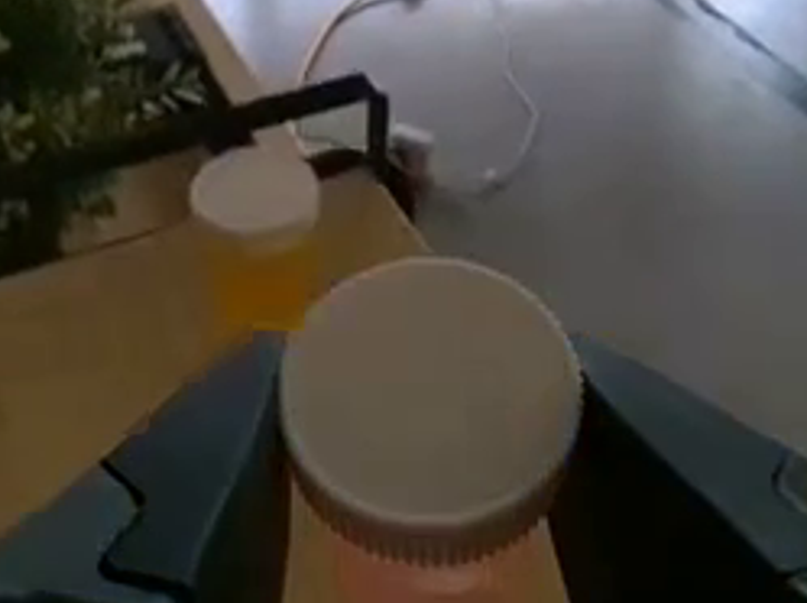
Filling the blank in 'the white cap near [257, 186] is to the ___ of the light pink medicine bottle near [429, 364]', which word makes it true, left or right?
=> Left
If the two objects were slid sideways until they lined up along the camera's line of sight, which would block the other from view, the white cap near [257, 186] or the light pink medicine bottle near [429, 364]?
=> The light pink medicine bottle
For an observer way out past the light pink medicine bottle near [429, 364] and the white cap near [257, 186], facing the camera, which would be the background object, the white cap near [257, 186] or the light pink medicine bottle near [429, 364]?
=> The light pink medicine bottle
